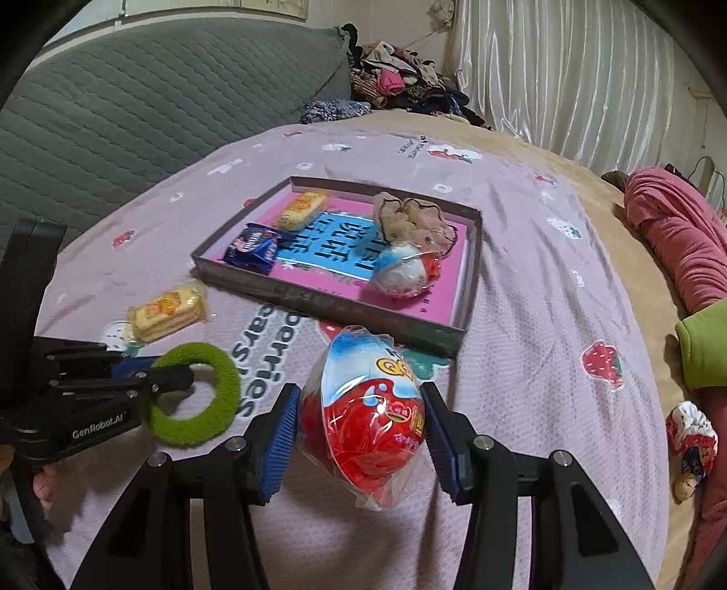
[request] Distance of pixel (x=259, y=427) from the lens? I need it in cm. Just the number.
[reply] 8.1
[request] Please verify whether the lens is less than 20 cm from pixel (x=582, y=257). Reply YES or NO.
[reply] NO
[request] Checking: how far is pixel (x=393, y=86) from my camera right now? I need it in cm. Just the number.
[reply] 121.1
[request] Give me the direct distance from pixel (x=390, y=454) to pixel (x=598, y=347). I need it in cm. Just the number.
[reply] 27.7
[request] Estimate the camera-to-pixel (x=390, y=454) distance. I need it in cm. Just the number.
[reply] 8.3
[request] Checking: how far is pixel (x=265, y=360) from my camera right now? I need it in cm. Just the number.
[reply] 21.9
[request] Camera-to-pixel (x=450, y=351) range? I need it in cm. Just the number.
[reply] 22.2
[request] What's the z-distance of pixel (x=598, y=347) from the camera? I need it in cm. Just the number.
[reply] 21.5
